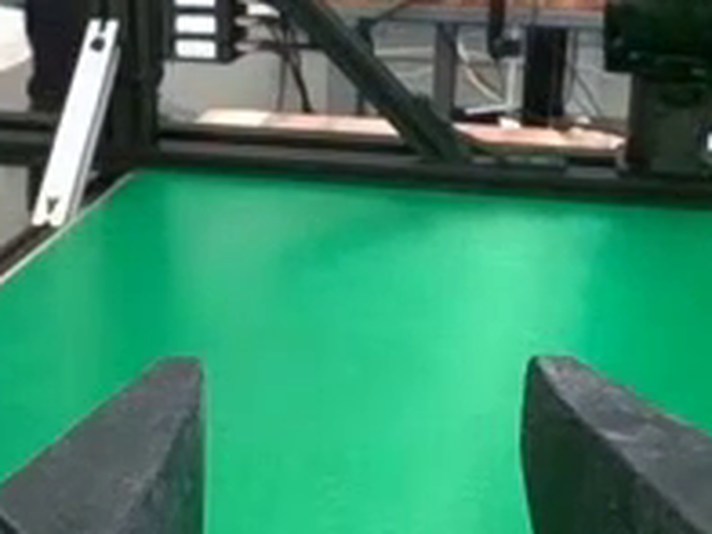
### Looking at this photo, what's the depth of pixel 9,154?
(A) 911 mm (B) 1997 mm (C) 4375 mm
A

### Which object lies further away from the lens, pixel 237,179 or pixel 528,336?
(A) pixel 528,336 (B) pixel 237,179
B

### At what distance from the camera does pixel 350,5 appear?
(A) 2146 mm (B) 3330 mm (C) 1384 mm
A

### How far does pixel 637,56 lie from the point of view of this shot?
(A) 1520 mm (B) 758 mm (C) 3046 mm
B

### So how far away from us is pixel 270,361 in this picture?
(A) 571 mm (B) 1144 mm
A

